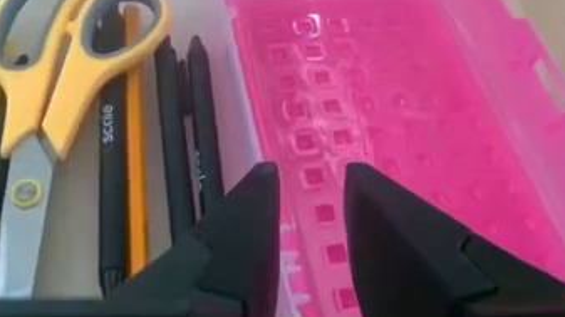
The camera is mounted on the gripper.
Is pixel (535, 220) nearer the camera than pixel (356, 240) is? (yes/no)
no

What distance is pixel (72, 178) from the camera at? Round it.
~8 in

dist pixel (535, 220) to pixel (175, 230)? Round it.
~6 in

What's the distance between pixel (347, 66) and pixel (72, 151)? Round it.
~5 in

